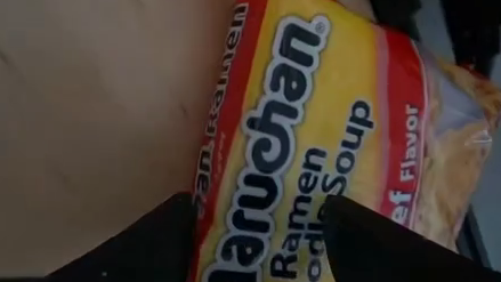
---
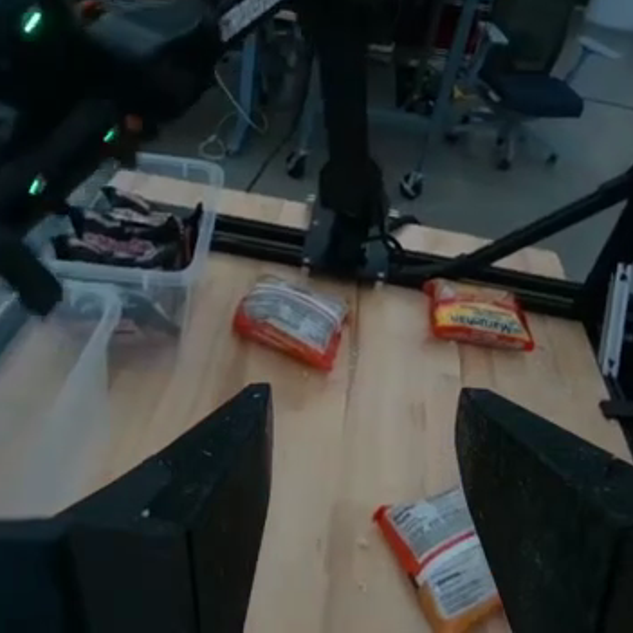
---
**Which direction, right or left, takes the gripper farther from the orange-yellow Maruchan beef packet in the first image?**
Left.

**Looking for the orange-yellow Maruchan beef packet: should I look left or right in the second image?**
Right.

